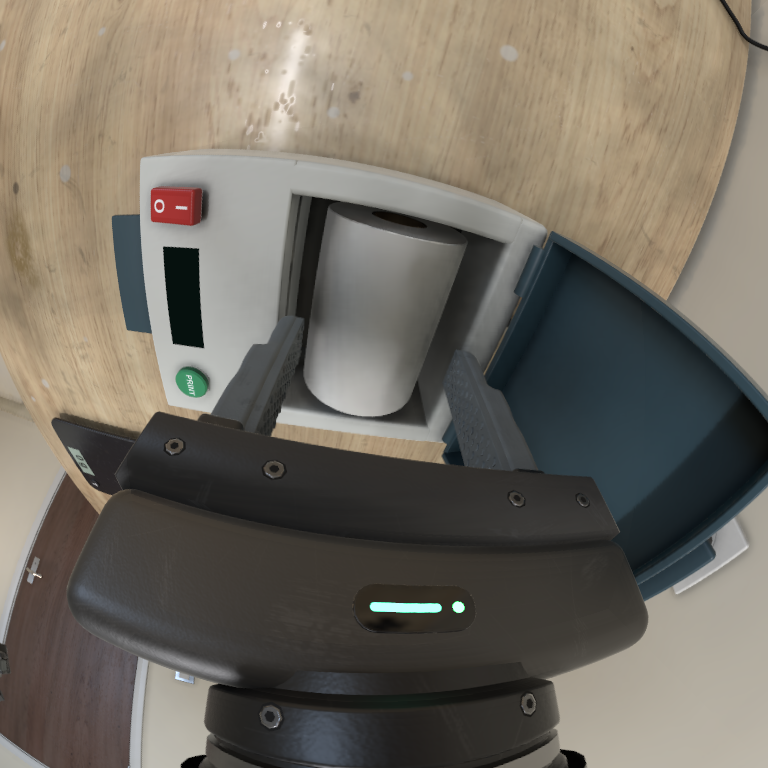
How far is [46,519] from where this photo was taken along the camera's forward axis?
3.304ft

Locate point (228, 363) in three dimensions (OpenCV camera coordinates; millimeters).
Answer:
(-85, -11, 168)

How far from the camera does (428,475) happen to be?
0.217 feet

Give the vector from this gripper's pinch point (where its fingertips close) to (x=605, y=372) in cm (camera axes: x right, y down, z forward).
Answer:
(9.7, 1.0, -3.3)

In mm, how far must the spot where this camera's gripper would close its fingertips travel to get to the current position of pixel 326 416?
65

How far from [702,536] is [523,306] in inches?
4.82

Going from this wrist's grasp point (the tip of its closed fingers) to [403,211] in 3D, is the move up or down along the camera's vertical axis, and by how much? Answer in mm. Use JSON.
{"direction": "up", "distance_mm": 56}

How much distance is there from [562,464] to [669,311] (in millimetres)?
90

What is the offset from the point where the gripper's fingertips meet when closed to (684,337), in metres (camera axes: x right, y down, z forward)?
(0.111, -0.002, -0.068)

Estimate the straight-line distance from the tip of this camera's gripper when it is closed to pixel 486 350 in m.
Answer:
0.061

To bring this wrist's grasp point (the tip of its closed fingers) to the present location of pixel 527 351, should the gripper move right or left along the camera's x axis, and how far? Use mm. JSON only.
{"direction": "right", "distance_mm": 78}

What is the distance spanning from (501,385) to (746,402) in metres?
0.129

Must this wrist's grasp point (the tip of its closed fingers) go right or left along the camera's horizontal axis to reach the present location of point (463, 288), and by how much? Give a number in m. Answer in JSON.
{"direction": "right", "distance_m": 0.048}

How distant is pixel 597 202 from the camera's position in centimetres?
18.3

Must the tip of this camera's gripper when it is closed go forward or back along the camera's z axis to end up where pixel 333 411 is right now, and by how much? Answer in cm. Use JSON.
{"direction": "forward", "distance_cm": 4.8}

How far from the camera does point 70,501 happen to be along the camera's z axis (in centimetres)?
115.1

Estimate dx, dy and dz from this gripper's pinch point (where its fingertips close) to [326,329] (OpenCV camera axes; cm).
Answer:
(-2.6, -1.3, 1.2)

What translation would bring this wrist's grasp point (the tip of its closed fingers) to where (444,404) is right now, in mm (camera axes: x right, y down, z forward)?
(39, 27, 44)

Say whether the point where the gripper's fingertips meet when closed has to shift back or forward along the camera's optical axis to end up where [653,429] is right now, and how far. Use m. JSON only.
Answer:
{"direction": "back", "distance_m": 0.055}

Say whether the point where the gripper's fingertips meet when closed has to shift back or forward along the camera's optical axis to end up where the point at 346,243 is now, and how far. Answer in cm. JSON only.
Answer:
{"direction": "back", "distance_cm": 1.8}
